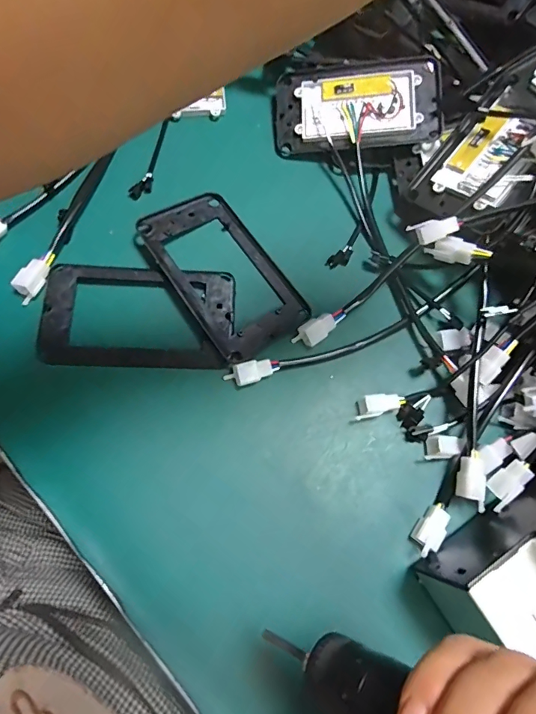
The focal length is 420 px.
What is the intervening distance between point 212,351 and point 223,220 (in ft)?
0.43

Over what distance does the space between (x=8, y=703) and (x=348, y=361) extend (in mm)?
294

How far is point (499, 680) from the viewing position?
0.15 meters

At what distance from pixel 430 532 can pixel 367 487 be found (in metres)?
0.05

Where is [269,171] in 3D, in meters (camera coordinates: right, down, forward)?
(0.002, -0.186, 0.425)

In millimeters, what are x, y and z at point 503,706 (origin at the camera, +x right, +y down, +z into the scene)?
(77, 114, 139)

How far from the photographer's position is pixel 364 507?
32.4 centimetres

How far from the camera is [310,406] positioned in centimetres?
34.6

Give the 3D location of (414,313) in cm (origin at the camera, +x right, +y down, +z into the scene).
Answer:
(12.9, -3.8, 37.5)

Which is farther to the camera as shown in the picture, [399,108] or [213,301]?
[399,108]

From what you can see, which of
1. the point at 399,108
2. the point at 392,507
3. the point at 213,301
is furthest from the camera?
the point at 399,108

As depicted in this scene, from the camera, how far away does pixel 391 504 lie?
326 millimetres

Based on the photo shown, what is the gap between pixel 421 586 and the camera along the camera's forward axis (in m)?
0.31

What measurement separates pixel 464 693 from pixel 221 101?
49.3cm

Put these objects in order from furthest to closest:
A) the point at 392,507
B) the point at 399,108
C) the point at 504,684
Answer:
1. the point at 399,108
2. the point at 392,507
3. the point at 504,684

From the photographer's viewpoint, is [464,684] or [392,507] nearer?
[464,684]

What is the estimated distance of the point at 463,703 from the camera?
0.14 m

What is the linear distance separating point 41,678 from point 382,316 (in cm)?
33.6

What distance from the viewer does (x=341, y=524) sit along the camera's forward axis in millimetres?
319

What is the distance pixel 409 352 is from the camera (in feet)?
1.20

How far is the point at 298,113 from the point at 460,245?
0.707 feet

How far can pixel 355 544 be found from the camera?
0.31 metres
